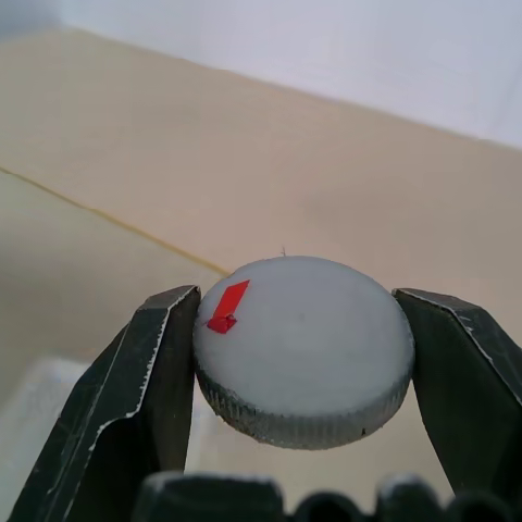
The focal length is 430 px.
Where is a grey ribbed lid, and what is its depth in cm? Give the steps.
Position in the image: (305, 369)
Edges: (195, 352), (413, 352)
Size in pixels = 413 - 195 = 218 px
Physical size ~ 4.4 cm
Distance = focal length * physical size / size in pixels = 430 * 4.4 / 218 = 8.7 cm
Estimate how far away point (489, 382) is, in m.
0.06
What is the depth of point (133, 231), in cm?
36.1
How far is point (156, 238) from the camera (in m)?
0.35
